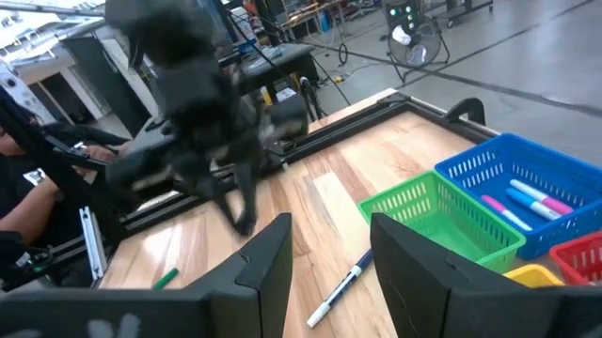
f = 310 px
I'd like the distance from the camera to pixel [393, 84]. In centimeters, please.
Roughly 308.2 cm.
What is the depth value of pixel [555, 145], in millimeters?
Somewhere near 1626 mm.
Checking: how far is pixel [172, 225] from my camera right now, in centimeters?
That's 65.7 cm.
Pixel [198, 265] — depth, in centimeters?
Close to 51.0 cm.
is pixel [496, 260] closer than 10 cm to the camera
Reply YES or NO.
NO
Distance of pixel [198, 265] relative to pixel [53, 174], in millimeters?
Roughly 355 mm in a straight line.
